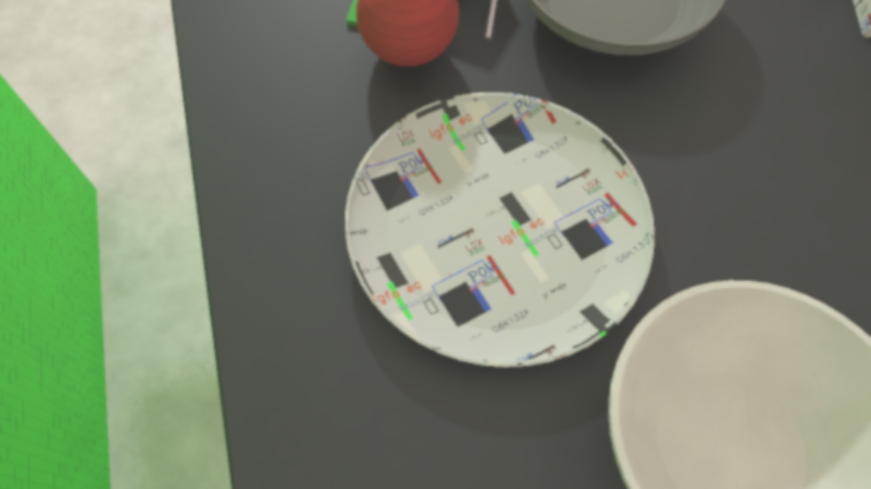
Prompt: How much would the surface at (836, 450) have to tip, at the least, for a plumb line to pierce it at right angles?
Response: 43 deg

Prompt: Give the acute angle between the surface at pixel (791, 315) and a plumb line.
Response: 22 deg

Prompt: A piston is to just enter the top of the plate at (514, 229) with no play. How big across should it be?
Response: 0.148 meters

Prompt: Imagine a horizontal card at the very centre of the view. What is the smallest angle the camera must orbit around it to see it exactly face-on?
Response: 26 deg

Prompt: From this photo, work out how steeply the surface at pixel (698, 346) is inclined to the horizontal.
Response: 44 deg

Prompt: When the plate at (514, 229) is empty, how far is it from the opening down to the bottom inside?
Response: 0.011 meters

